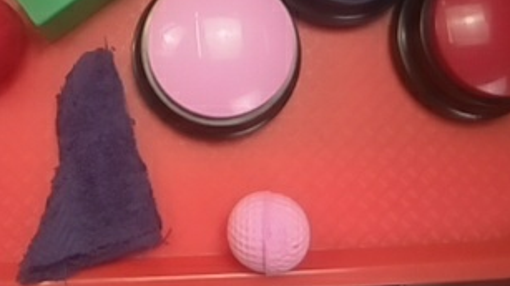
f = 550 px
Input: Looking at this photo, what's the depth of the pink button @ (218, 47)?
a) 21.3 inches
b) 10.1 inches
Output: b)
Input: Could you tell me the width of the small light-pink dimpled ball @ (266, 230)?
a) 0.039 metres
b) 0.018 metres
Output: a)
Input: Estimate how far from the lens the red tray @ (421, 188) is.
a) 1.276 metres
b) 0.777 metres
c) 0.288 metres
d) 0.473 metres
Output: c)
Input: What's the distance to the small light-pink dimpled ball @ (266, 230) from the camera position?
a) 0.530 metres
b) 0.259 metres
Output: b)
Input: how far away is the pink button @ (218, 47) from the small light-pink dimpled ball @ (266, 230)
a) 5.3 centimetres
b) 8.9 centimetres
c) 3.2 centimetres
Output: b)
